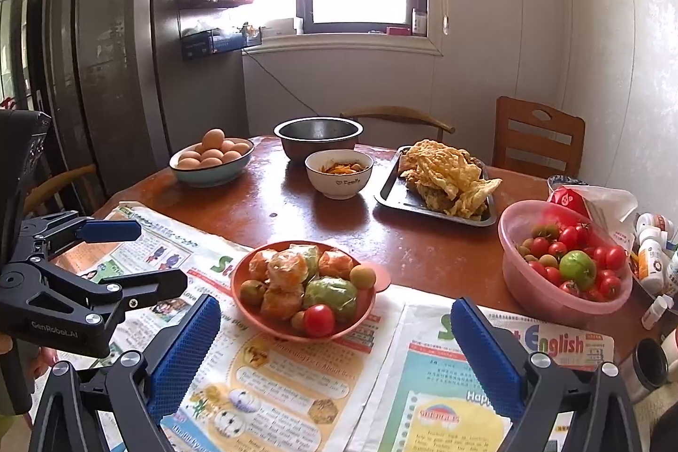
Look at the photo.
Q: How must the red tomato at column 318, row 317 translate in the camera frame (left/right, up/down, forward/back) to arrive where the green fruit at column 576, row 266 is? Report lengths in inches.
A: right 11 / up 1 / back 1
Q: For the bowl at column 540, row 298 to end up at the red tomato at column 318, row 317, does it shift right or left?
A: left
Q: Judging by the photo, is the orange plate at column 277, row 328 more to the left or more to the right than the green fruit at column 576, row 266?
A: left
